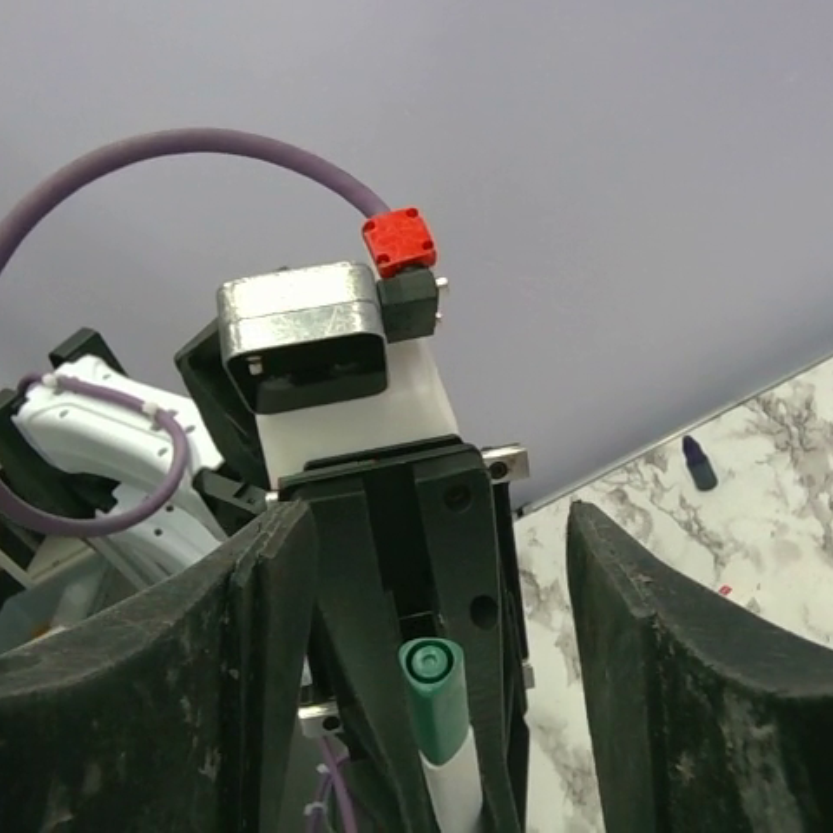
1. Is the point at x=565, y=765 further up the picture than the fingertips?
no
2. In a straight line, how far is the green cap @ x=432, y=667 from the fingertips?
2.9cm
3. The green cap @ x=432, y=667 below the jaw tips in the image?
yes
